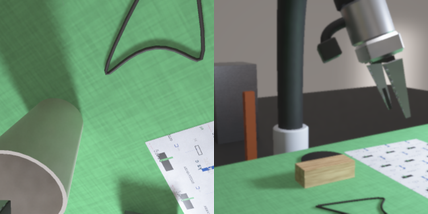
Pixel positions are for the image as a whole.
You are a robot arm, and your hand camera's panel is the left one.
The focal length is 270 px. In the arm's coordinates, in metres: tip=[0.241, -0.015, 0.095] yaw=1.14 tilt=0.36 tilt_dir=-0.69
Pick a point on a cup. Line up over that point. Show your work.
Cup: at (22, 177)
Going straight down, the gripper lands at: (145, 61)
Gap right in the image ~ -0.103 m
Gap up in the image ~ -0.094 m
Image right, in the arm's axes = (cos(yaw), sin(yaw)) = (cos(1.14), sin(1.14)) = (0.418, 0.909)
Image up, in the arm's axes = (-sin(yaw), cos(yaw)) = (-0.909, 0.418)
Move = gap right * image right + gap up * image up = -0.103 * (0.418, 0.909) + (-0.094) * (-0.909, 0.418) = (0.042, -0.133) m
New position = tip + move = (0.241, -0.015) + (0.042, -0.133) = (0.283, -0.148) m
Length of the move = sqrt(0.042**2 + (-0.133)**2) = 0.139 m
Lined up before moving (within 0.02 m)? 0.139 >= 0.02, so no
